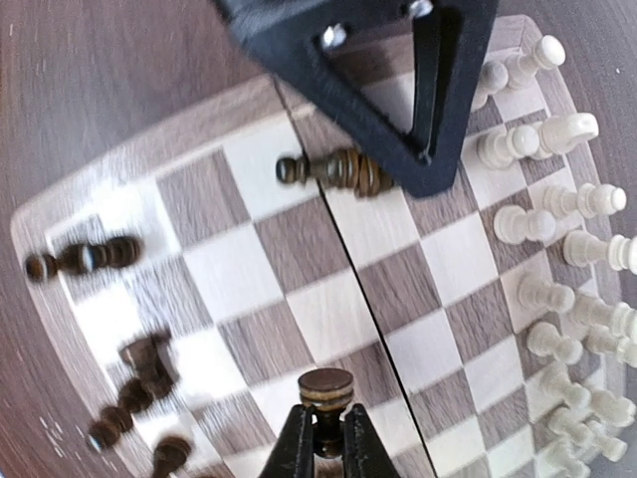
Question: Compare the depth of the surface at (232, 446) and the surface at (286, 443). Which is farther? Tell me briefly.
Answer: the surface at (232, 446)

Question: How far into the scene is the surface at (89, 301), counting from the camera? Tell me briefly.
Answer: It's roughly 5 in from the lens.

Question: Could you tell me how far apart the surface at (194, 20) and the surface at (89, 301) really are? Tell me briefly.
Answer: 6 in

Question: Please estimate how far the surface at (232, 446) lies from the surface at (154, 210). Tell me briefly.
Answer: approx 4 in

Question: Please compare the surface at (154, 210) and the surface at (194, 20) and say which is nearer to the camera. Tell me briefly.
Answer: It looks like the surface at (154, 210) is nearer.

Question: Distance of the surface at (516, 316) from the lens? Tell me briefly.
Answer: That's 5 in.

